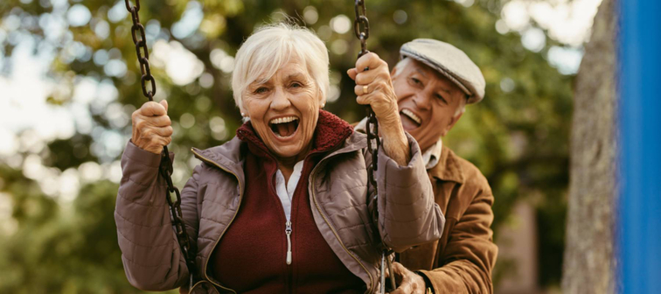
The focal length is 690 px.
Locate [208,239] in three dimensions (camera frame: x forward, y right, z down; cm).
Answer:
(208, -37, 28)

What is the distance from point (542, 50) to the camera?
336 inches

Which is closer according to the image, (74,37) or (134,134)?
(134,134)

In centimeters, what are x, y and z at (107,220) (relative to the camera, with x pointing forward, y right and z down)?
(842, -272, 89)

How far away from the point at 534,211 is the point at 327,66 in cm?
1526

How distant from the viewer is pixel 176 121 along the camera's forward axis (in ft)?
27.4

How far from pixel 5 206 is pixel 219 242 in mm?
11148

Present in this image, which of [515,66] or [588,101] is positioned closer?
[588,101]

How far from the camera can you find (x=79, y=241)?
8.78 meters

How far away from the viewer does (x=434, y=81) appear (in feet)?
9.42

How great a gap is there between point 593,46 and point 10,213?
9.02 metres

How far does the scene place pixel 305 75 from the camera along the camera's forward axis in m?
2.17

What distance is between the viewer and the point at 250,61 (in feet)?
7.11

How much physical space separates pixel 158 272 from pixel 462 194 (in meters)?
1.26

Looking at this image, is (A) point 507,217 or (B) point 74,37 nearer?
(B) point 74,37

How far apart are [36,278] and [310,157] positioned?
862 centimetres

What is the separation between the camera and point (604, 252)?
576 cm

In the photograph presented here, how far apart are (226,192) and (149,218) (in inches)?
10.1

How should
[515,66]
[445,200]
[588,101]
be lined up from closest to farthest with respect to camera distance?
[445,200], [588,101], [515,66]

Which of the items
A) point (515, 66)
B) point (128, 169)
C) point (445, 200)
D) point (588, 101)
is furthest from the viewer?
point (515, 66)

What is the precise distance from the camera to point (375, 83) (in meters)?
1.93

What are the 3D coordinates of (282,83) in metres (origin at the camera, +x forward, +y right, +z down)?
(2.15, -0.15, -0.20)

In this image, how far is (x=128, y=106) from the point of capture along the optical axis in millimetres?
8875
